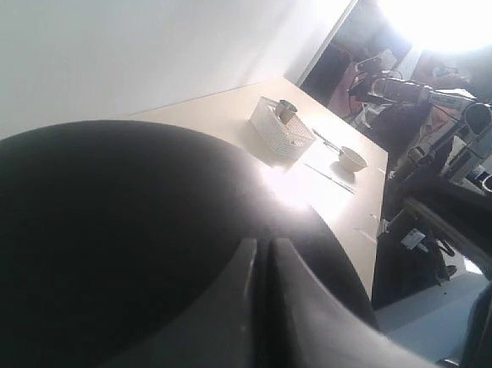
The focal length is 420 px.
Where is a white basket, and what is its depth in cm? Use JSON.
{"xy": [280, 126], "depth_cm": 117.6}
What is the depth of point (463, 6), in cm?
236.9
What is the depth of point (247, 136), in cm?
119.4
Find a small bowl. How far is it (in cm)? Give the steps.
Pixel: (352, 158)
Opposite edges: (339, 153), (363, 169)
Span in the image = √((363 − 339)² + (169 − 153)²) = 29 px
True span ≈ 9.5 cm
Depth = focal length × true span / span in the image = 420 × 9.5 / 29 = 137.6 cm
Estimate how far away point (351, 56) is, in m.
2.818
